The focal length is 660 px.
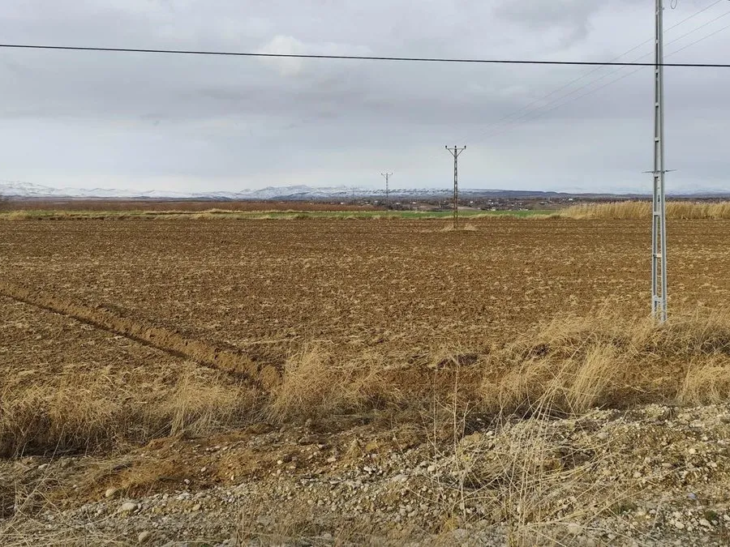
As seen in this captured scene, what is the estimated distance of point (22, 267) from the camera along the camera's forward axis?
78.8 feet

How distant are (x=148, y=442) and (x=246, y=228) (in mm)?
44208

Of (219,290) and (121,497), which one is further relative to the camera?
(219,290)

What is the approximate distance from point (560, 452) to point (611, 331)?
5.32 meters

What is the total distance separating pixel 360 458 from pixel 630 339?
603cm

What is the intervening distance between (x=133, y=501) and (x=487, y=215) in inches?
2829

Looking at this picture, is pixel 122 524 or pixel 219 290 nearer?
pixel 122 524

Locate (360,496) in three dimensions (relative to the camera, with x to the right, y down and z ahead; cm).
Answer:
(-3, 172, 507)

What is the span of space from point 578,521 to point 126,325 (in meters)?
11.2

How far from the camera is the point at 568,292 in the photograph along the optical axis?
1736 cm

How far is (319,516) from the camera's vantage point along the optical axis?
4789 millimetres

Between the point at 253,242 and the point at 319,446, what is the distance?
102 ft

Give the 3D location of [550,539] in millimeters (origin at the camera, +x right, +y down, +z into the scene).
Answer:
(1136, 1629, 3988)

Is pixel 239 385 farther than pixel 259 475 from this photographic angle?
Yes

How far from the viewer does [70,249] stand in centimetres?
3167

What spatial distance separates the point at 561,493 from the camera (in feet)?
16.2

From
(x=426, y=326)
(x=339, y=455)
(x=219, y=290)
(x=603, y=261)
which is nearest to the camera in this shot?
(x=339, y=455)

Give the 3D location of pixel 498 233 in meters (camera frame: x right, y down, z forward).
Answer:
(8.73, -2.60, 42.70)

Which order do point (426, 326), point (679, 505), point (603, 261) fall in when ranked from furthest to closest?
1. point (603, 261)
2. point (426, 326)
3. point (679, 505)

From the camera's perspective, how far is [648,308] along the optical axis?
1481 cm

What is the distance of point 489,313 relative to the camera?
14.4 m

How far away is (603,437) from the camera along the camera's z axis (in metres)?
5.93

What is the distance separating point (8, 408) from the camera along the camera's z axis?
736 cm
